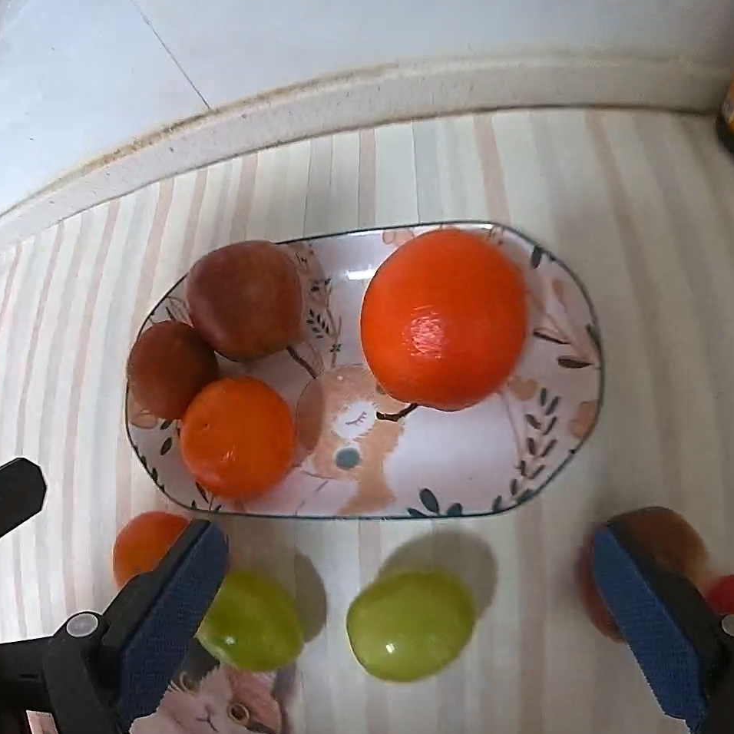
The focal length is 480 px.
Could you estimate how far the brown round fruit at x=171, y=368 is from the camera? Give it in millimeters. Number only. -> 231
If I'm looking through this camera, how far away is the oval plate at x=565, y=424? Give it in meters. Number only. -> 0.227
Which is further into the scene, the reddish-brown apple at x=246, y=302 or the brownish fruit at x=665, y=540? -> reddish-brown apple
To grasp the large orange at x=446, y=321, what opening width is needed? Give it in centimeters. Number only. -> 7.4
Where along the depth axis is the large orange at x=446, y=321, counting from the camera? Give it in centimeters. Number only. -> 18.9
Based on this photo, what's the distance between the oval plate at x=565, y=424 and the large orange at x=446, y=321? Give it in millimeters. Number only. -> 86
